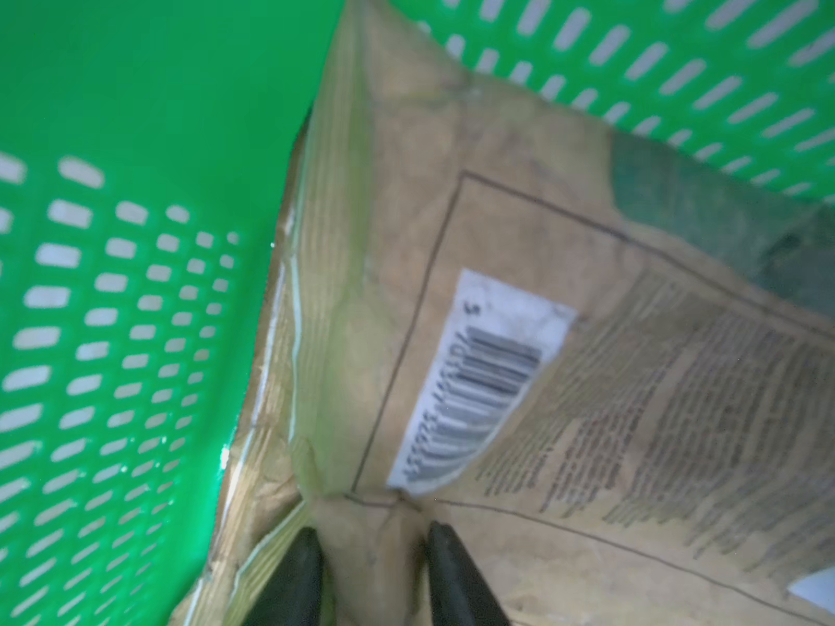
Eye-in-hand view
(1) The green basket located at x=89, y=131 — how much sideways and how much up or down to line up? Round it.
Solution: Left 2 inches and up 4 inches
